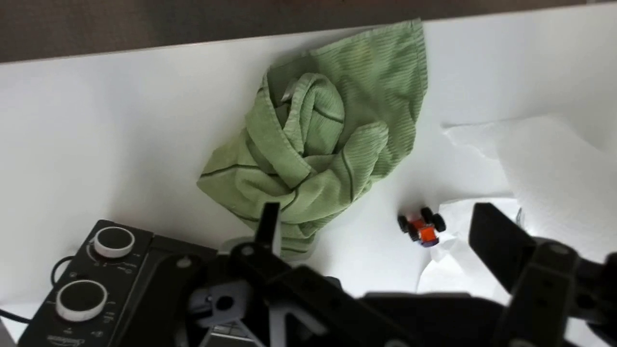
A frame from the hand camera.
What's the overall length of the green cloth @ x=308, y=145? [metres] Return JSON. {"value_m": 0.348}
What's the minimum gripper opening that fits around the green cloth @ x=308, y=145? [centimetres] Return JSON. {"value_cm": 21.5}
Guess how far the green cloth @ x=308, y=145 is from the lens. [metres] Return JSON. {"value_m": 0.466}
